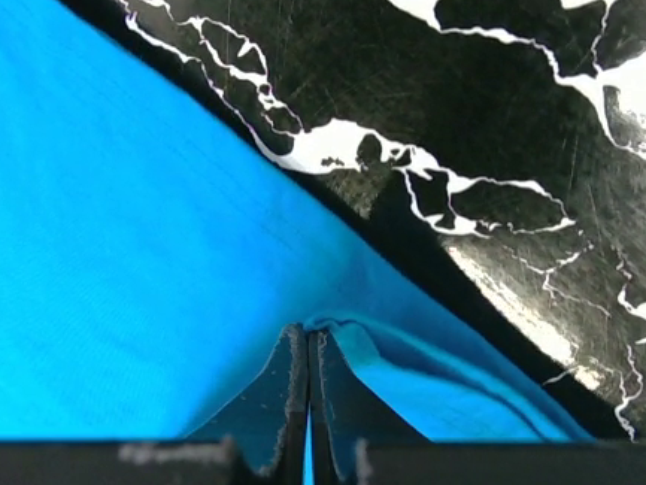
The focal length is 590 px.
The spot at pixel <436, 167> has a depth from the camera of 6.1 inches.
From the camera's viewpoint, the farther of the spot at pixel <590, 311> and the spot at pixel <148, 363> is the spot at pixel <148, 363>.
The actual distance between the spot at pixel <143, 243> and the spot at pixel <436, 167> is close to 4.1 inches.
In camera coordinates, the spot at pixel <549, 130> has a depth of 5.6 inches.
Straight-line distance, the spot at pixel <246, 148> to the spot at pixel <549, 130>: 3.2 inches.
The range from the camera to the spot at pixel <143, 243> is 8.0 inches.
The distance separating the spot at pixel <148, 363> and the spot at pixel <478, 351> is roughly 5.1 inches.
